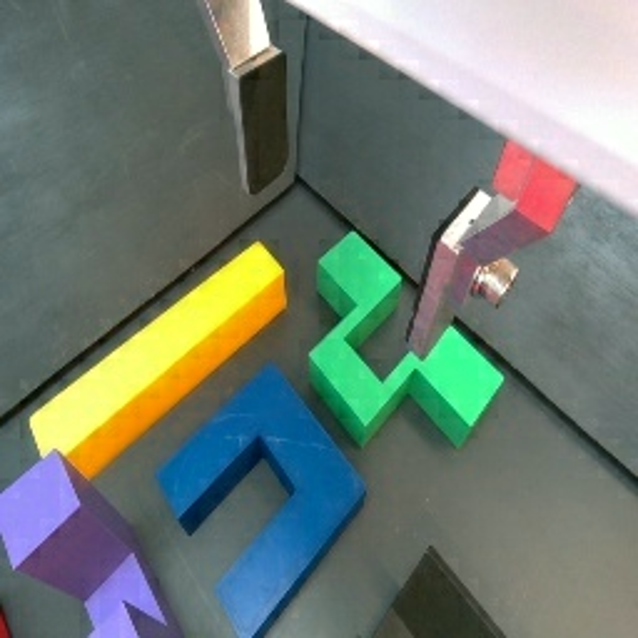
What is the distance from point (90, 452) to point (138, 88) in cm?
23.3

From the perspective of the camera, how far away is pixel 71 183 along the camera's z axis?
12.49 inches

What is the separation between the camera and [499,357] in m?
0.334

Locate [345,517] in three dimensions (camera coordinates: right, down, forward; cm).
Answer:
(2.1, 9.3, 24.7)

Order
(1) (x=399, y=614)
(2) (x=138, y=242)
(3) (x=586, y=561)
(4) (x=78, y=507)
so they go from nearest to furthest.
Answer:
(4) (x=78, y=507) < (1) (x=399, y=614) < (3) (x=586, y=561) < (2) (x=138, y=242)

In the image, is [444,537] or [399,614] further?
[444,537]

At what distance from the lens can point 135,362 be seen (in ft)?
0.942

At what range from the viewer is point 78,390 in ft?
0.906

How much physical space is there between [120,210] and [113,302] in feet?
0.199

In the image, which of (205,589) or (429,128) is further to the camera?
(429,128)

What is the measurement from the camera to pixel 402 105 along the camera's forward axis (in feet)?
1.053

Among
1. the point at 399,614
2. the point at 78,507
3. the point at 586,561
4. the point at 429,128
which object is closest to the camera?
the point at 78,507

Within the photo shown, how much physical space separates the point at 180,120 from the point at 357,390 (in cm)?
24.7

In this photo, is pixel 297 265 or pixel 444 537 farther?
pixel 297 265

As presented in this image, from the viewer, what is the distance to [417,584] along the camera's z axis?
0.761 feet

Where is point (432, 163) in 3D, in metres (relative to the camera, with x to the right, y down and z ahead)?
(0.099, -0.097, 0.318)

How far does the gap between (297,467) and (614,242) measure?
9.15 inches

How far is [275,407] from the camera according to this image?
27.9cm

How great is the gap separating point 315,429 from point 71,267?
0.226 m

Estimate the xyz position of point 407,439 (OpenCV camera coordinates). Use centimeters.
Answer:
(7.4, 6.8, 30.0)

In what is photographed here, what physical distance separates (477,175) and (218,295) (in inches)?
8.39

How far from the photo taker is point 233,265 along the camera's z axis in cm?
33.2

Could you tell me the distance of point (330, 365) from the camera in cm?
29.6
